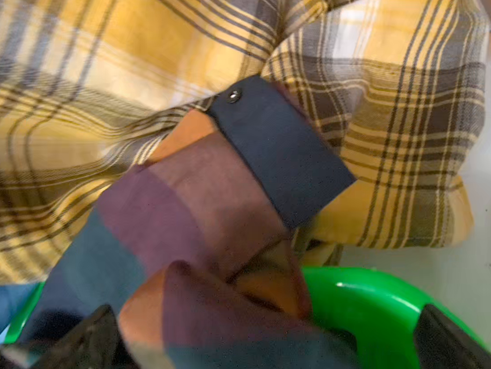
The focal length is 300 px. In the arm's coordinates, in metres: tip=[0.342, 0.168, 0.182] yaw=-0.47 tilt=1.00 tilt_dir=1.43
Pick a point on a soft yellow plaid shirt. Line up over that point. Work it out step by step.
Soft yellow plaid shirt: pixel (45, 13)
Spot straight below the gripper: (339, 315)
Gap right in the picture ≈ -0.102 m
Gap up in the picture ≈ 0.128 m
Picture right, in the arm's axes = (cos(yaw), sin(yaw)) = (cos(-0.47), sin(-0.47)) = (0.892, -0.453)
Picture up, in the arm's axes = (-sin(yaw), cos(yaw)) = (0.453, 0.892)
Move = gap right × picture right + gap up × picture up = -0.102 × (0.892, -0.453) + 0.128 × (0.453, 0.892) = (-0.033, 0.160) m
Goal = tip + move = (0.342, 0.168) + (-0.033, 0.160) = (0.309, 0.328) m
Distance to move = √((-0.033)² + 0.160²) = 0.163 m
Lined up to begin with (within 0.02 m)? 0.163 ≥ 0.02, so no
